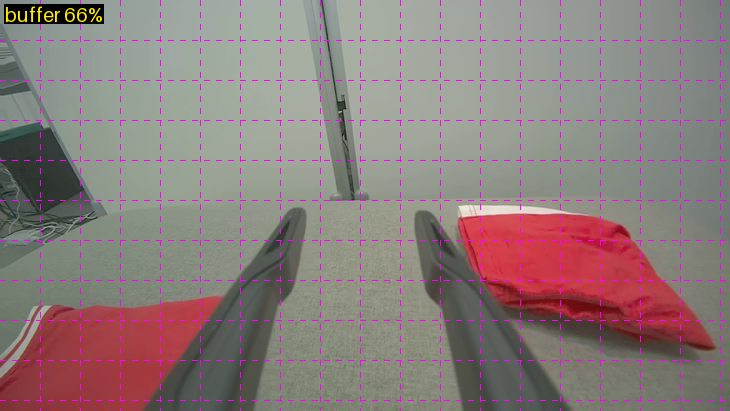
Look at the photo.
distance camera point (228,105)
0.752 meters

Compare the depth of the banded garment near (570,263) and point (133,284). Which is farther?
point (133,284)

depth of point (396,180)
0.774 meters

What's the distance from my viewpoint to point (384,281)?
0.282 meters

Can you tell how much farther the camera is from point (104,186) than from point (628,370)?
0.835 meters

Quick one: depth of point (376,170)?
0.770 meters

